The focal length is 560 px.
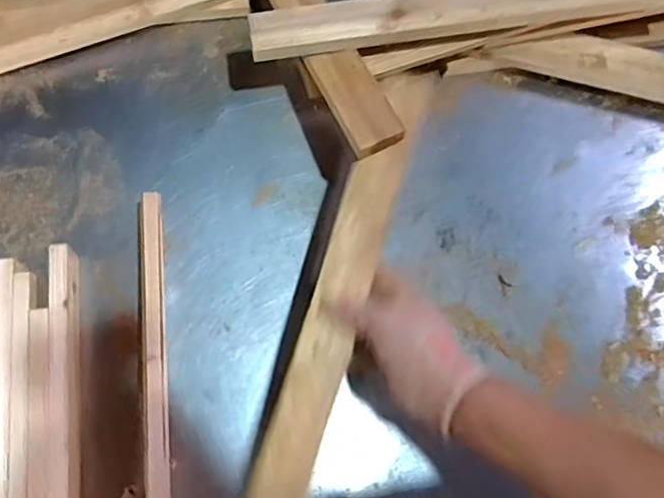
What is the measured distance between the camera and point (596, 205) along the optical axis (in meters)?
0.705

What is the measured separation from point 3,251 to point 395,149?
436mm

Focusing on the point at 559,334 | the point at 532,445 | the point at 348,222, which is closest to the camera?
the point at 532,445

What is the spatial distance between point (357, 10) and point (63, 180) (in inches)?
14.88

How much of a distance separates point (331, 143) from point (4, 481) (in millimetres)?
494

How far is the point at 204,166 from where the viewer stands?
24.62 inches

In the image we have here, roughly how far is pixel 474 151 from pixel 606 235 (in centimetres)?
16.5

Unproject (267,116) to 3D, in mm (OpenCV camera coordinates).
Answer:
(-81, -158, 652)

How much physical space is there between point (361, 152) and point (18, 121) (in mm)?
406

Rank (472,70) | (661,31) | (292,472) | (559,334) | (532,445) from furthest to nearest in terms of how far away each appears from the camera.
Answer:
(661,31) → (472,70) → (559,334) → (292,472) → (532,445)

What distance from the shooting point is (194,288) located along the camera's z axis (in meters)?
0.589

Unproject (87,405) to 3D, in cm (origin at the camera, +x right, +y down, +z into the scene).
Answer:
(-25.7, 16.5, 54.7)

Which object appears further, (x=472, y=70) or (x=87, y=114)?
(x=472, y=70)

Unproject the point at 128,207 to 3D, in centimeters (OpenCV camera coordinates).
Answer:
(-23.5, -4.8, 60.2)

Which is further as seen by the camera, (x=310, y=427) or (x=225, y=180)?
(x=225, y=180)

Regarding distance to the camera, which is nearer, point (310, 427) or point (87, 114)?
point (310, 427)

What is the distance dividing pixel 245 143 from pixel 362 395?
0.308 meters

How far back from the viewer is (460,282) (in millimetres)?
656

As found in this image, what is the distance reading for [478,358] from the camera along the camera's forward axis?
2.096 ft

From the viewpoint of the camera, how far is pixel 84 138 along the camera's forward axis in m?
0.614

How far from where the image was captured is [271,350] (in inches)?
23.66

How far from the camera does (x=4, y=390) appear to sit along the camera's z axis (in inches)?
19.09

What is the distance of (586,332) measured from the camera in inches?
25.83
